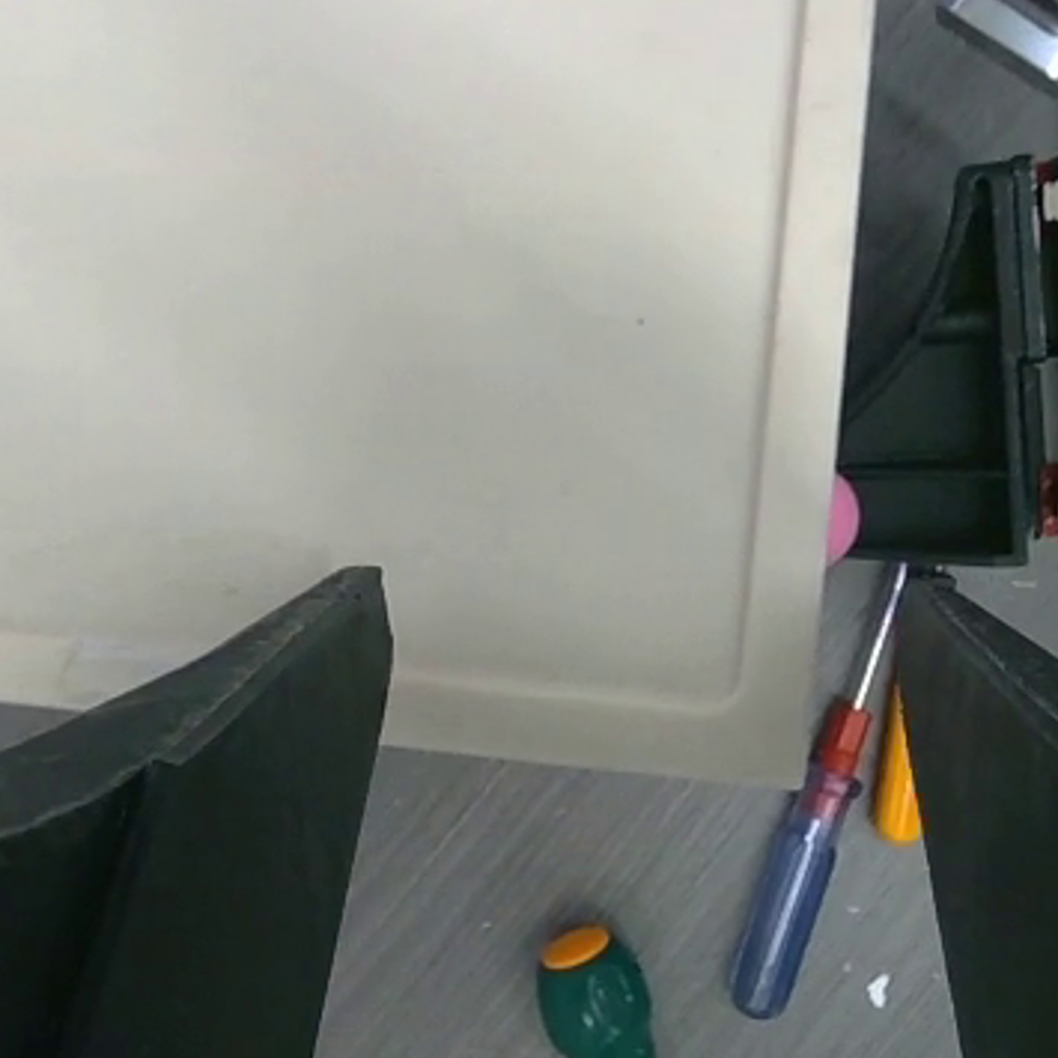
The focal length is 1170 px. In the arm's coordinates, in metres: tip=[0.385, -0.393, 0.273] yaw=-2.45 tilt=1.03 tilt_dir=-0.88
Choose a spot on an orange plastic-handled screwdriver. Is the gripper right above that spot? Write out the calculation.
Orange plastic-handled screwdriver: at (889, 809)
Spot straight below the gripper: (640, 598)
Error right in the image ≈ 0.076 m
Error up in the image ≈ -0.060 m
Image right, in the arm's axes = (cos(yaw), sin(yaw)) = (cos(-2.45), sin(-2.45)) = (-0.770, -0.638)
Image up, in the arm's axes = (-sin(yaw), cos(yaw)) = (0.638, -0.770)
Move = error right × image right + error up × image up = 0.076 × (-0.770, -0.638) + (-0.060) × (0.638, -0.770) = (-0.097, -0.002) m
Goal = tip + move = (0.385, -0.393) + (-0.097, -0.002) = (0.288, -0.395) m
Length of the move = √((-0.097)² + (-0.002)²) = 0.097 m
Lined up (within 0.02 m)? 0.097 ≥ 0.02, so no
